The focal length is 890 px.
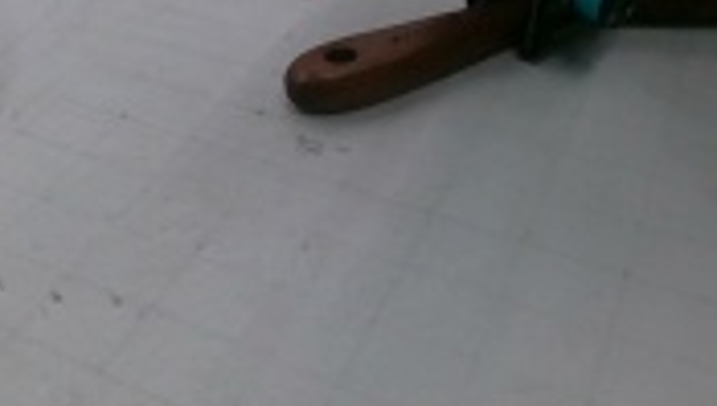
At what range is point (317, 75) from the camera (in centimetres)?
25.5

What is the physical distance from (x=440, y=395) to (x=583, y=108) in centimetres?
11.7

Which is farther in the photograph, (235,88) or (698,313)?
(235,88)

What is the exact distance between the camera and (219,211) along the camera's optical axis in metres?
0.229

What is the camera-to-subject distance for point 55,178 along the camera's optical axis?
23.5cm

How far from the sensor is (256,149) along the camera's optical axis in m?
0.249

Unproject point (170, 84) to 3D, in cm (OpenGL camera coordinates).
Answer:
(-5.9, 3.7, -27.2)

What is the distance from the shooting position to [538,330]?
0.677ft

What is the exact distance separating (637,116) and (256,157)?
113mm

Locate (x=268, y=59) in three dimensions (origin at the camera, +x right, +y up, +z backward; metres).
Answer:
(-0.030, 0.047, -0.285)

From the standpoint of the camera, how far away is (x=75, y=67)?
0.276 metres

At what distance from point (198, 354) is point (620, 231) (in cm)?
11.1

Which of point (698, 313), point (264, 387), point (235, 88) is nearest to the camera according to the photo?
point (264, 387)

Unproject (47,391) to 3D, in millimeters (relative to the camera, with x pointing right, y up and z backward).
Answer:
(-66, -40, -183)

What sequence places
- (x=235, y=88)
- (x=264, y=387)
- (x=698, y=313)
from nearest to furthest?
1. (x=264, y=387)
2. (x=698, y=313)
3. (x=235, y=88)

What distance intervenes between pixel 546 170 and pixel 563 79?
0.047m

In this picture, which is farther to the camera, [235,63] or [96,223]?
[235,63]

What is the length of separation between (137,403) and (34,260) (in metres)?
0.052

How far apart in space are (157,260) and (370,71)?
0.281 ft

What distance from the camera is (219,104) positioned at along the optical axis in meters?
0.264

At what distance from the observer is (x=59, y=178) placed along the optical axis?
235mm

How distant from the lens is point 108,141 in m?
0.249
